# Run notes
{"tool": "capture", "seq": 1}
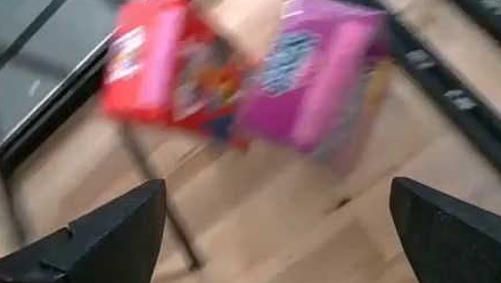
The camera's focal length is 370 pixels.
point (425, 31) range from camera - 26 centimetres
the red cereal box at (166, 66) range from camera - 20 centimetres
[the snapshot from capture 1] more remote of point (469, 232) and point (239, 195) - point (239, 195)
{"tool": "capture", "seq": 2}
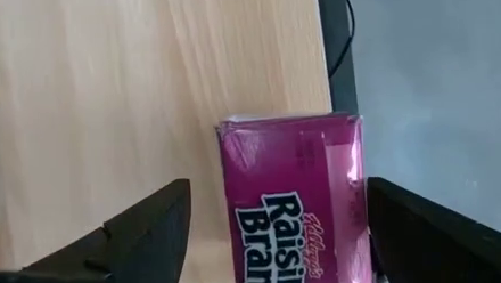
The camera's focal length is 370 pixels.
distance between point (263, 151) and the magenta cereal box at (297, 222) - 2 centimetres
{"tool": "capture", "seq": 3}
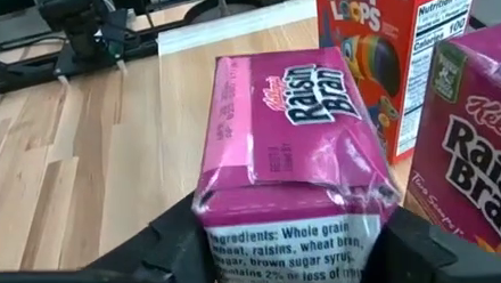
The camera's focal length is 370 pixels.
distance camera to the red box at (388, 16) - 17 centimetres
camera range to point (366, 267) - 8 centimetres
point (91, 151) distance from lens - 51 centimetres
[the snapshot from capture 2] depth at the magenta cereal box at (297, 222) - 10 centimetres
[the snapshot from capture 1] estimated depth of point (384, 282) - 25 centimetres
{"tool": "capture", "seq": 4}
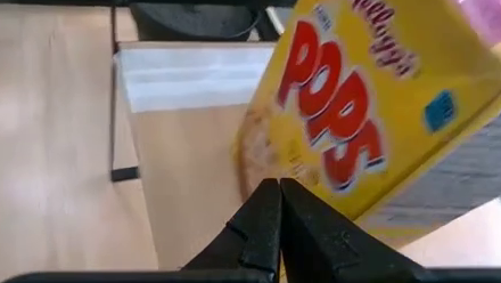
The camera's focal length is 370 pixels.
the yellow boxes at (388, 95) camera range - 9 centimetres
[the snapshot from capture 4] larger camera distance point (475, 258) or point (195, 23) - point (195, 23)
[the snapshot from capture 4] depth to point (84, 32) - 40 centimetres
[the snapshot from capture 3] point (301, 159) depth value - 8 centimetres
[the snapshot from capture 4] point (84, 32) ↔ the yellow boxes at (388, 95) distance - 39 centimetres
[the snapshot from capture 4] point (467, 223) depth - 20 centimetres
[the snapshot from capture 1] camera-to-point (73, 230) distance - 7 centimetres
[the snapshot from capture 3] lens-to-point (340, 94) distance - 10 centimetres
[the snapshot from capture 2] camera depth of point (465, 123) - 133 centimetres
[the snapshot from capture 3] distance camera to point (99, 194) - 46 centimetres
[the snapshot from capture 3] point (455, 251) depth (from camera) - 6 centimetres
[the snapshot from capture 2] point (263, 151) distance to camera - 10 centimetres
